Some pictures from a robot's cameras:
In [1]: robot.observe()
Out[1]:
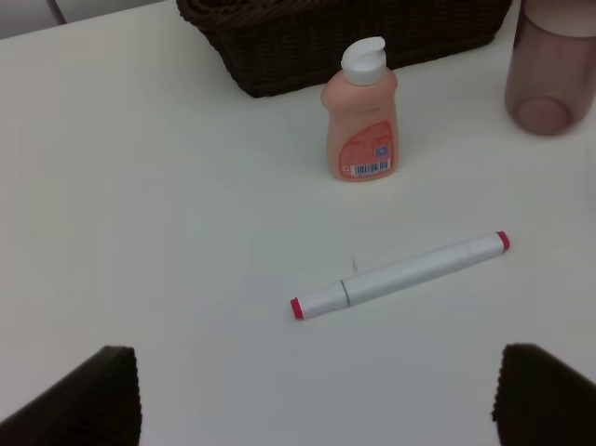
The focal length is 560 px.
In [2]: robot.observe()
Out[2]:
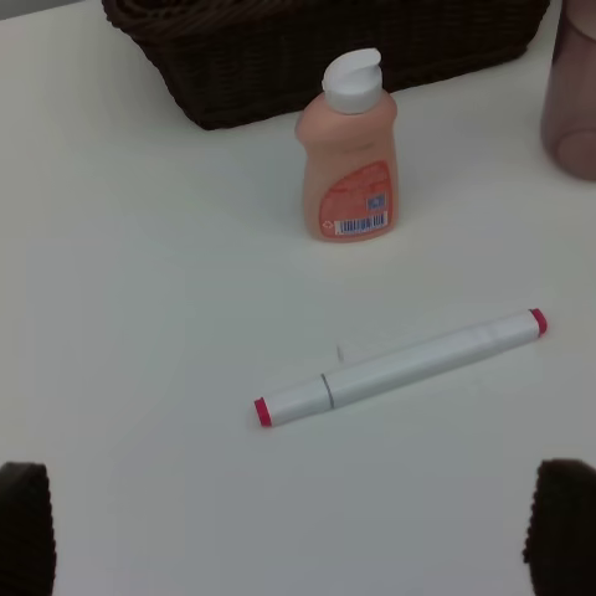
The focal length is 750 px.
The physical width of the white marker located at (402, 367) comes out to 17 mm.
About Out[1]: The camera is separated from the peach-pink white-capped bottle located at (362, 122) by 396 mm.
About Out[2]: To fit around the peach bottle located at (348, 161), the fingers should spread 48 mm.
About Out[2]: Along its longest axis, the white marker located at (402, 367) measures 156 mm.
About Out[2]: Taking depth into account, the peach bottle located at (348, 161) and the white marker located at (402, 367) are 111 mm apart.
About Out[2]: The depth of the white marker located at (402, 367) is 384 mm.
